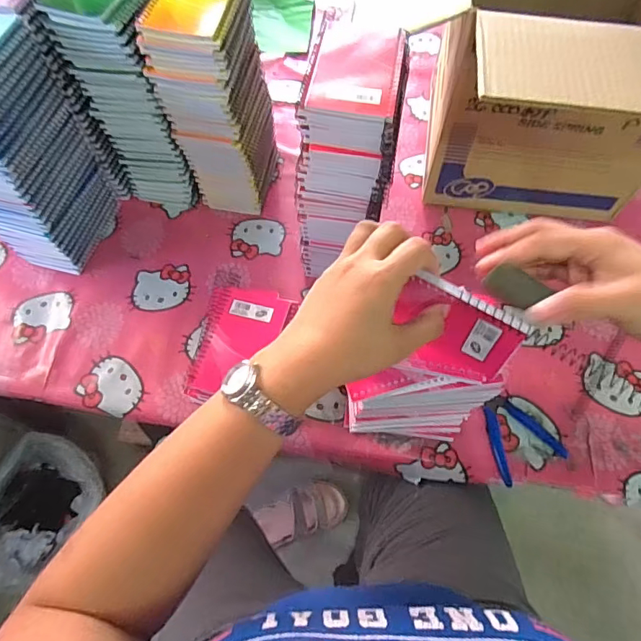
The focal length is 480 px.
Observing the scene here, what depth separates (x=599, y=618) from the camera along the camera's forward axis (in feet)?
3.543

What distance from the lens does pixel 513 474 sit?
0.552 meters

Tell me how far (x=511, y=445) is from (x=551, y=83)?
0.391 meters

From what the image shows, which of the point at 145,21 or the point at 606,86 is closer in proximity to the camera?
the point at 606,86

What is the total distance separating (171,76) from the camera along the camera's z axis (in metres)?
0.533

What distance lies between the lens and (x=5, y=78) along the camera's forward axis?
0.490 meters

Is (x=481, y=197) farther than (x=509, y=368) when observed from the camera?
Yes

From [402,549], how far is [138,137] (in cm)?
62.2

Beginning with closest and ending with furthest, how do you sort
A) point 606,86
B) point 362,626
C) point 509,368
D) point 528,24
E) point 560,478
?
point 362,626 < point 606,86 < point 528,24 < point 560,478 < point 509,368

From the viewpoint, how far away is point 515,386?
0.597 metres

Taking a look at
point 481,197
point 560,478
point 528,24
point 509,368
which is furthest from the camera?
point 481,197

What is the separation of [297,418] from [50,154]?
0.484m

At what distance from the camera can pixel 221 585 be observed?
672mm

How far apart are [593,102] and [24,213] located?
0.616 m

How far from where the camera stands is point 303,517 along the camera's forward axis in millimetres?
1150

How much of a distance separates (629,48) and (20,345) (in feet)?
2.499

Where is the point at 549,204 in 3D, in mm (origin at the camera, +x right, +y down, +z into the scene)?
(342, -174, 699)

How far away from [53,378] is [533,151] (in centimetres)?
68.1

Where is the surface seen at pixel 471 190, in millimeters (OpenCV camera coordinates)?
(219, -188, 679)

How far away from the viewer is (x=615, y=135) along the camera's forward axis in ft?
1.833

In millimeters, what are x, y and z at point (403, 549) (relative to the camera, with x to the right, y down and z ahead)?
(98, 267, 563)

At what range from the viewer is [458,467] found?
22.00 inches

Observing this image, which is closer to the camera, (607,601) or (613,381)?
(613,381)
